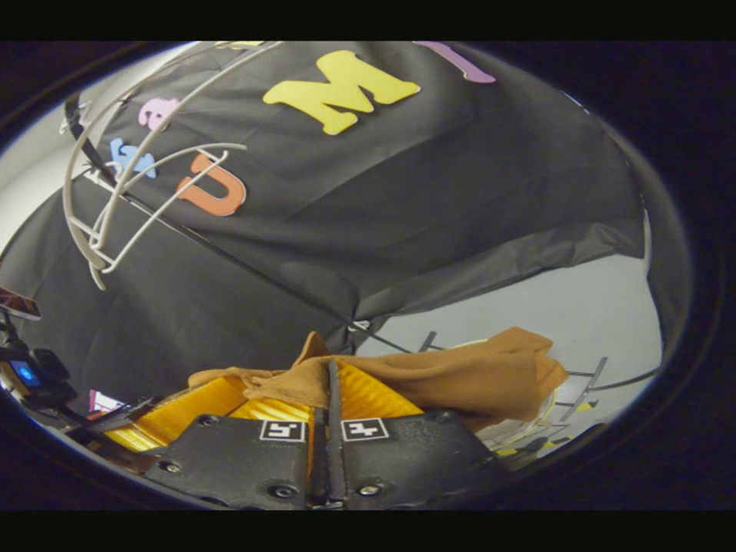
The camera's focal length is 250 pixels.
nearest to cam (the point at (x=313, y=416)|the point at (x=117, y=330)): the point at (x=313, y=416)
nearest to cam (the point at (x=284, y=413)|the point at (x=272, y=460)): the point at (x=272, y=460)
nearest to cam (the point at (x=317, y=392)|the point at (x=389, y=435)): the point at (x=389, y=435)
